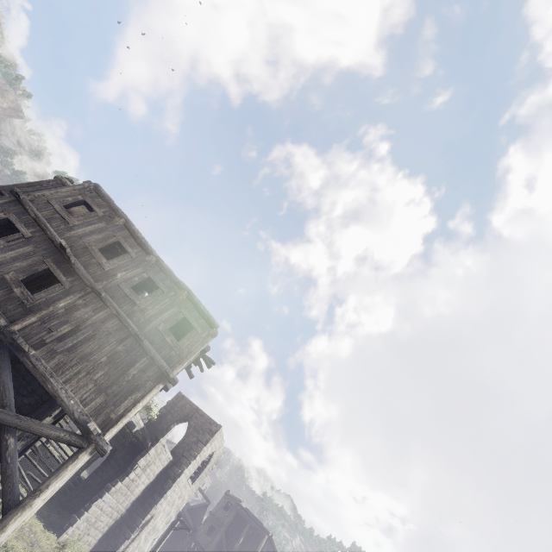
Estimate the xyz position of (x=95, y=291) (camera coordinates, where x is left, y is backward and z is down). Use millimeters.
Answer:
(6997, -10688, 584)

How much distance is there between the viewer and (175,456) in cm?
2402

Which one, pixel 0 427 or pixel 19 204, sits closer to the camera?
pixel 0 427

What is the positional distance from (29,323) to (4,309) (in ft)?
2.88

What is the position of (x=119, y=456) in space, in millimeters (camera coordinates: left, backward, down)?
(12744, -22469, 14710)

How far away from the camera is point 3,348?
874 cm

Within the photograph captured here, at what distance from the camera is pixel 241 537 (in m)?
31.8

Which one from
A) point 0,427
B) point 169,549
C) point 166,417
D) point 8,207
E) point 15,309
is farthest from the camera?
point 169,549

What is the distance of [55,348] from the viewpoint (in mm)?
9211

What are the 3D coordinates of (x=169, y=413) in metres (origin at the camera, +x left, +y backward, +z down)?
(10.37, -26.88, 13.40)

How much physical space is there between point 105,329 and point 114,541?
2000 centimetres

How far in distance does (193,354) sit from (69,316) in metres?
4.72

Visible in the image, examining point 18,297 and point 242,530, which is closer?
point 18,297

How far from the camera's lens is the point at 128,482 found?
762 inches

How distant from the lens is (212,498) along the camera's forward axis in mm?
67875

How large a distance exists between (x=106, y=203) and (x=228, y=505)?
137 feet

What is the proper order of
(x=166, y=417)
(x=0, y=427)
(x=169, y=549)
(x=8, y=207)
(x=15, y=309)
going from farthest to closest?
(x=169, y=549)
(x=166, y=417)
(x=8, y=207)
(x=15, y=309)
(x=0, y=427)

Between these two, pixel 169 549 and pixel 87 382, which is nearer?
pixel 87 382

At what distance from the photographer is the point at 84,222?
11789mm

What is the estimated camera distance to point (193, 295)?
12859 mm

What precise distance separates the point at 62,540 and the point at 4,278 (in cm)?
1713

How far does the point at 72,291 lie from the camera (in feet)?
34.0

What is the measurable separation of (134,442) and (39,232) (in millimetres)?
20473
